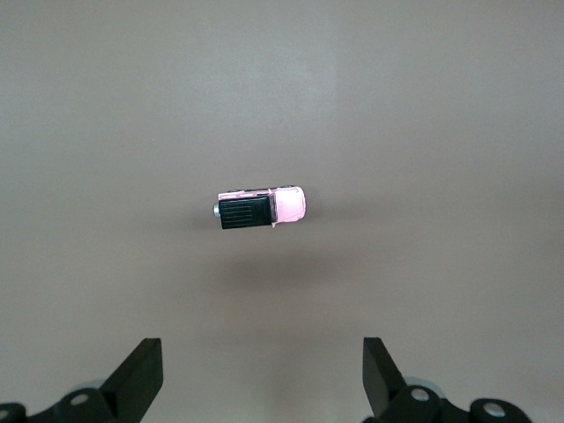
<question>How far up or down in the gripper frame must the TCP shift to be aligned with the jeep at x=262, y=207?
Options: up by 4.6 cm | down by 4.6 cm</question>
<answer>up by 4.6 cm</answer>
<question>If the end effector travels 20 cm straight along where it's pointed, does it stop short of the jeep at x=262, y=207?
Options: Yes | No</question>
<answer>Yes</answer>
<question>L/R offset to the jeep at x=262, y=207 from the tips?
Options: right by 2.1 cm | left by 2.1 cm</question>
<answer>left by 2.1 cm</answer>
